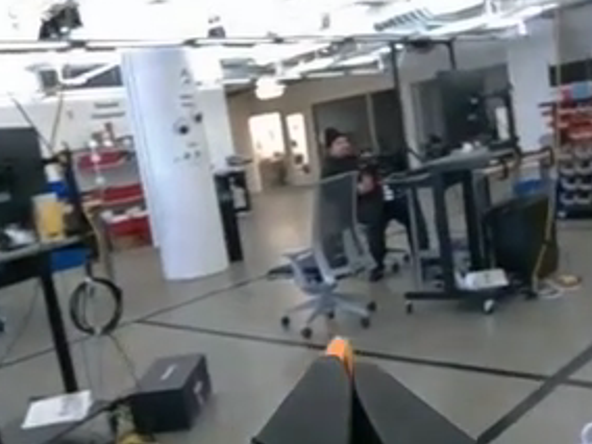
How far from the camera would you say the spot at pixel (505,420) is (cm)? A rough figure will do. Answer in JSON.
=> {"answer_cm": 266}
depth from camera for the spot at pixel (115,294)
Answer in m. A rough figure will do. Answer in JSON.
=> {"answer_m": 3.15}
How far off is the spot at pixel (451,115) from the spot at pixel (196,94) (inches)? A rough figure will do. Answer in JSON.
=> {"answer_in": 96}
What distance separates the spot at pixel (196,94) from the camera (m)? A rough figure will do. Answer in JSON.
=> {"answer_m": 5.75}
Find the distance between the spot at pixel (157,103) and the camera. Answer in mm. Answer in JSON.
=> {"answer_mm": 5668}
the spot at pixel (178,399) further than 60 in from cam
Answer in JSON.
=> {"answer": true}
